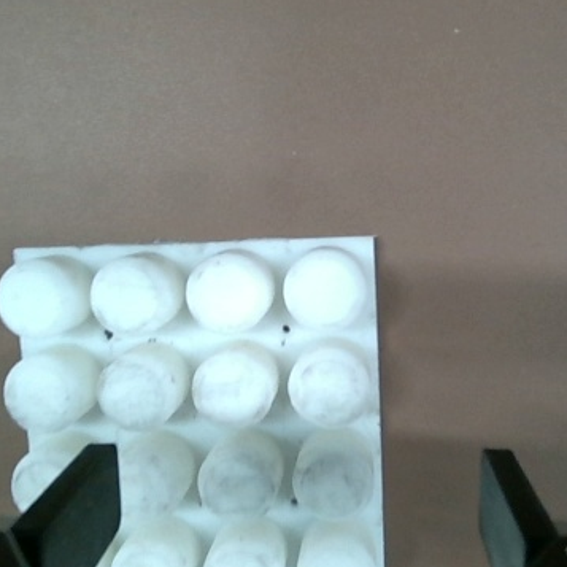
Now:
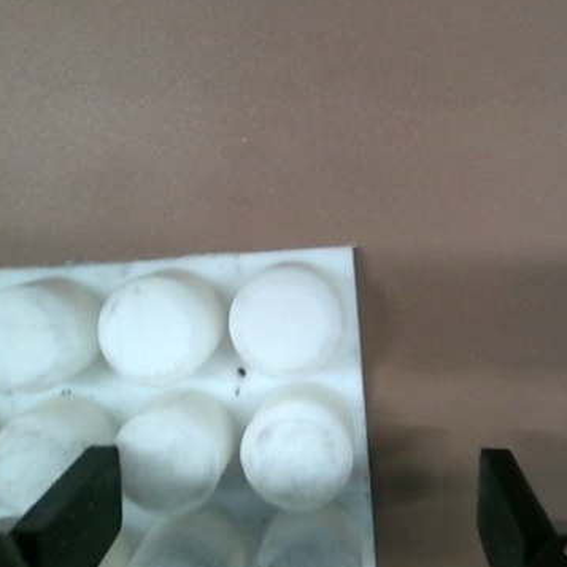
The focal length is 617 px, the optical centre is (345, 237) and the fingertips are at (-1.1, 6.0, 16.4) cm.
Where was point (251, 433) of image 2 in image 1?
[297, 370]
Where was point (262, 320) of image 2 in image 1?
[307, 287]
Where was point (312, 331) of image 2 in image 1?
[344, 296]
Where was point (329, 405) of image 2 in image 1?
[354, 353]
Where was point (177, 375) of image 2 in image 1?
[243, 327]
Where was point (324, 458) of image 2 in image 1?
[350, 389]
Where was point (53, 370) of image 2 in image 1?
[152, 319]
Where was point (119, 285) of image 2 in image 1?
[201, 259]
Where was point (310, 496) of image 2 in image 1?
[339, 417]
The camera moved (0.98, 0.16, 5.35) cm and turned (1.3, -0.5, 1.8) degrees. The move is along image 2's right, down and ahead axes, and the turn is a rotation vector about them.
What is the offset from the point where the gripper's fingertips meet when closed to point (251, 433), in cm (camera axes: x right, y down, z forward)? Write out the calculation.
Match in image 1: (297, 370)
Lens distortion: small
Corrected for the turn = (297, 370) rotated by (-1.3, 0.5, -1.8) degrees = (307, 386)
Parallax in x = 307 - 251 = 56 px
Pixels from centre = 307 - 345 = -38 px
Depth = (focal length · move right - pixels from centre · move ahead) / parallax = (617 · 0.98 - (-38) · 5.35) / 56 = (604.66 - (-203.3)) / 56 = 807.96 / 56 = 14.4 cm
Right of the camera = (x - centre x) · depth / focal length = (251 - 345) · 14.4 / 617 = -2.2 cm
Down from the camera = (y - centre y) · depth / focal length = (433 - 237) · 14.4 / 617 = 4.6 cm
From the fingertips = (right, down, depth) - fingertips = (-2.2, 4.6, 14.4) - (-1.1, 6.0, 16.4) = (-1.1, -1.4, -2.0) cm
Between the fingers? maybe
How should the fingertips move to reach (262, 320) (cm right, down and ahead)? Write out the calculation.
Match in image 1: (307, 287)
Lens distortion: small
Corrected for the turn = (307, 287) rotated by (-1.3, 0.5, -1.8) degrees = (314, 302)
Parallax in x = 314 - 262 = 52 px
Pixels from centre = 314 - 345 = -31 px
Depth = (focal length · move right - pixels from centre · move ahead) / parallax = (617 · 0.98 - (-31) · 5.35) / 52 = (604.66 - (-165.85)) / 52 = 770.51 / 52 = 14.8 cm
Right of the camera = (x - centre x) · depth / focal length = (262 - 345) · 14.8 / 617 = -2.0 cm
Down from the camera = (y - centre y) · depth / focal length = (320 - 237) · 14.8 / 617 = 2.0 cm
From the fingertips = (right, down, depth) - fingertips = (-2.0, 2.0, 14.8) - (-1.1, 6.0, 16.4) = (-0.9, -4.0, -1.6) cm
Between the fingers? no
